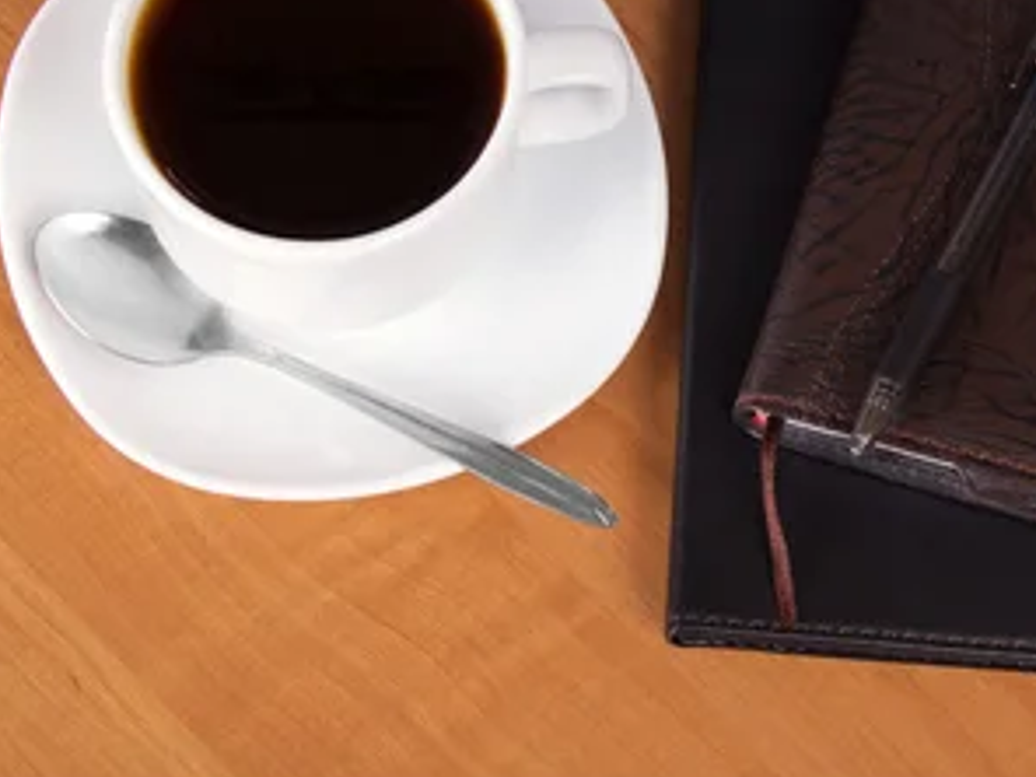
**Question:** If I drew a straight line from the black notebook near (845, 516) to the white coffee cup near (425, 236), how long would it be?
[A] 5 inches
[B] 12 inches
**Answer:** A

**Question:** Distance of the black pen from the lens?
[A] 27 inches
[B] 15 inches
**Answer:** A

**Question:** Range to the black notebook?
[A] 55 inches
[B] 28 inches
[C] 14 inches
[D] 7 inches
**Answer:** B

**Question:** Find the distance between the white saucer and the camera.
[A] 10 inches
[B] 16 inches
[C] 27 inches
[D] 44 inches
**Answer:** C

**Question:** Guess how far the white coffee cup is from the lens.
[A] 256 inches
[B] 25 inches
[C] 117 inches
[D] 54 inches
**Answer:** B

